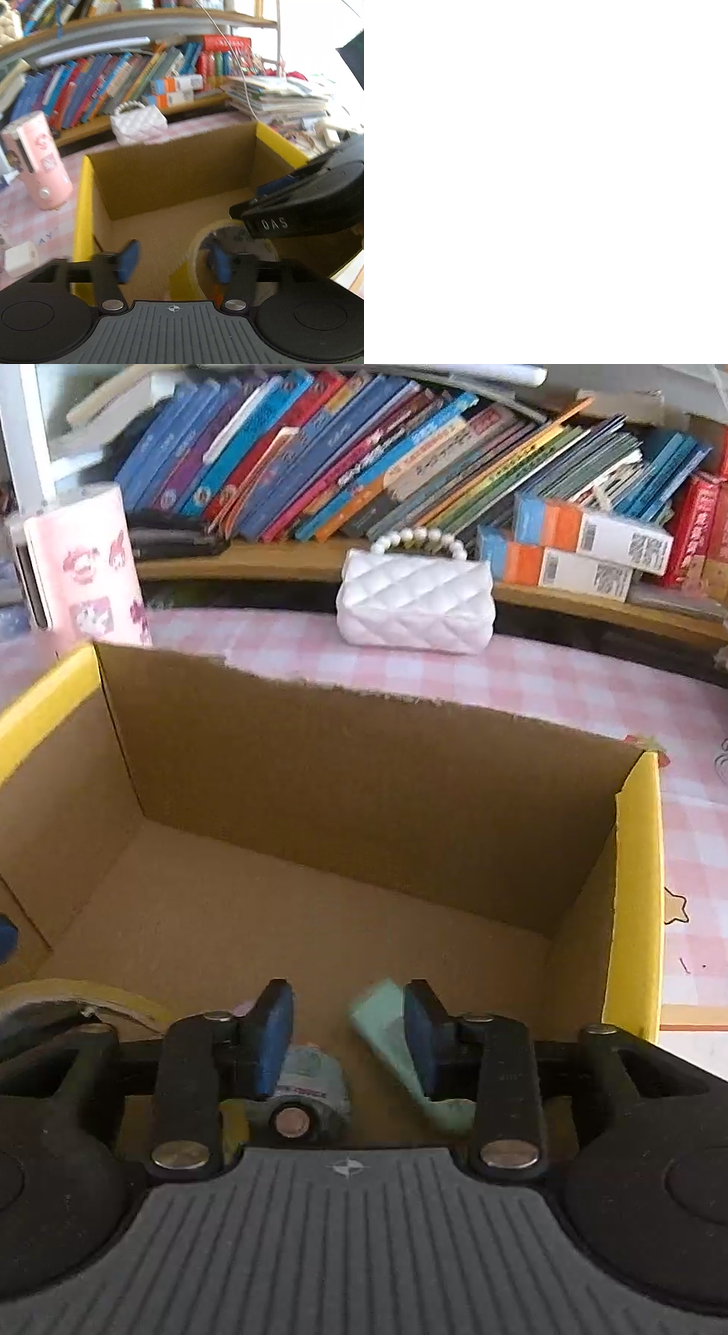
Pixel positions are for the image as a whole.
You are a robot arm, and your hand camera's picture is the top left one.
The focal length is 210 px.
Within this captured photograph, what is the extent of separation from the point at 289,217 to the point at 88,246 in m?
0.142

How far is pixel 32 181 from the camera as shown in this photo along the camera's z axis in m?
0.286

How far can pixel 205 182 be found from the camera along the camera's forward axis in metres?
0.312

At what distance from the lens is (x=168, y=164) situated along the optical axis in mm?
272

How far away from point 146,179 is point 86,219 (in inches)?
4.74

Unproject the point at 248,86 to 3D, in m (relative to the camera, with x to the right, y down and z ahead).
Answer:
(0.171, -0.247, 0.480)

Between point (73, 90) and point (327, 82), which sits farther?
point (327, 82)

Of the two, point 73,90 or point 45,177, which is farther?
point 73,90

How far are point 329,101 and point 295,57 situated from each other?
80.1cm

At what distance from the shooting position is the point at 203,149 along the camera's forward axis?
0.898ft

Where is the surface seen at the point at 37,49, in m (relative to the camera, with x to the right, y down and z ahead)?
(-0.387, -0.371, 0.382)

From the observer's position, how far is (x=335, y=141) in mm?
400

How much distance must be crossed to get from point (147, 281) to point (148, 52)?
56.3 centimetres

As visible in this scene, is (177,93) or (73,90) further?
(177,93)

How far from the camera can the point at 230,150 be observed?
0.948ft

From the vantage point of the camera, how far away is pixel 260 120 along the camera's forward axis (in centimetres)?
49.7

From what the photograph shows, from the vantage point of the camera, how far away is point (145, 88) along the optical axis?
565 mm
